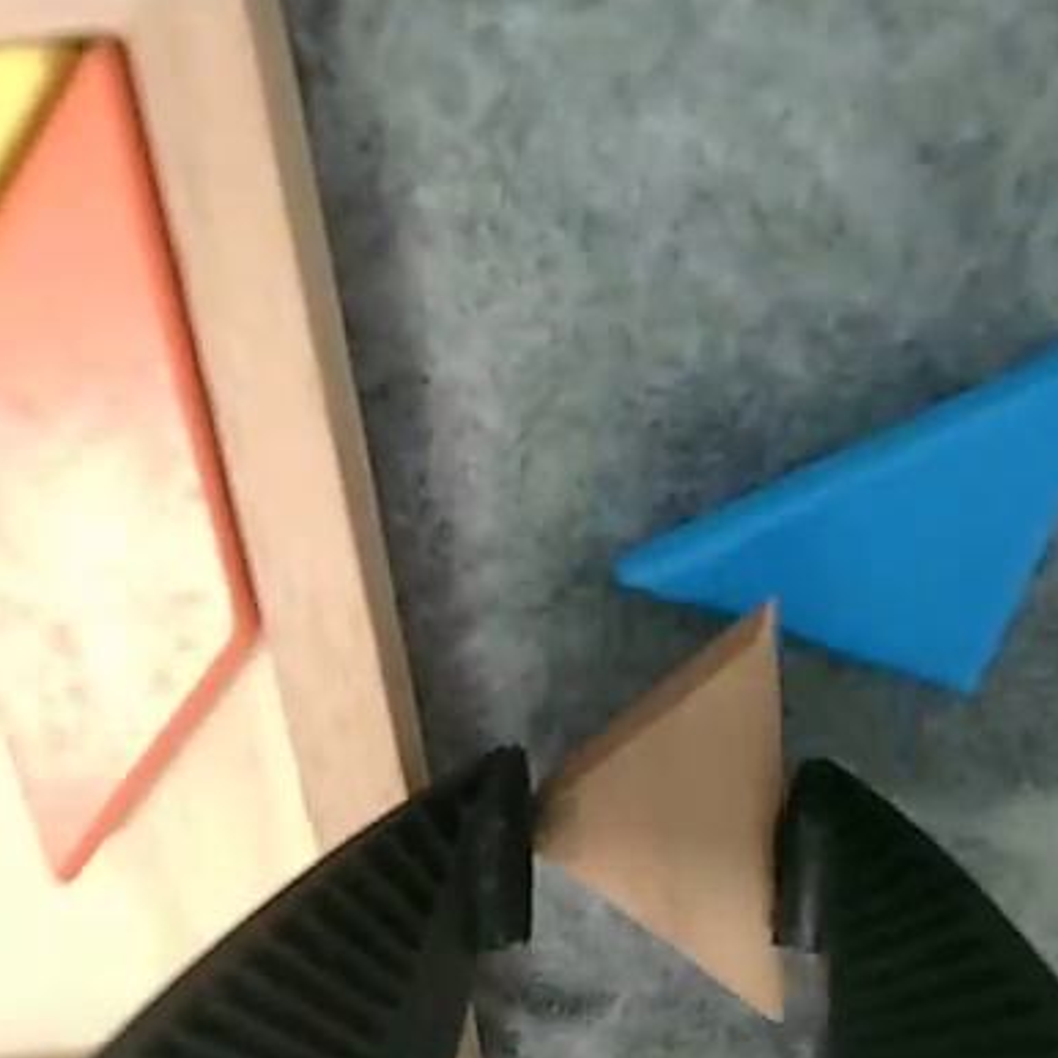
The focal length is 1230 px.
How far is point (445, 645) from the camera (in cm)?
12.2
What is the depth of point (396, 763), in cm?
11.5
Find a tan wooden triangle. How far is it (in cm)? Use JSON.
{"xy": [659, 815], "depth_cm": 11.3}
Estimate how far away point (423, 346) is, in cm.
11.0
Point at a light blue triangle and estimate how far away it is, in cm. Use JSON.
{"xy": [897, 549], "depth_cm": 10.8}
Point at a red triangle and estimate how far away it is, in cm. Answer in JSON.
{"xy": [50, 404], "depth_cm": 10.1}
